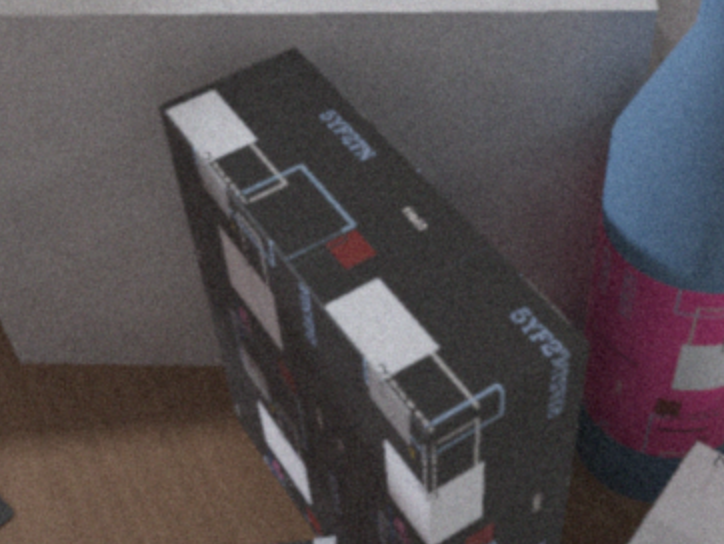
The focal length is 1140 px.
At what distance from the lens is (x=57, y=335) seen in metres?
0.58

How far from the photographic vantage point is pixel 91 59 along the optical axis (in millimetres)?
444

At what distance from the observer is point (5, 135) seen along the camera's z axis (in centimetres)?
47.8

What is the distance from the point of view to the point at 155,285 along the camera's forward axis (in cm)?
54.6

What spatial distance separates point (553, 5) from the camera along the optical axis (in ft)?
1.36
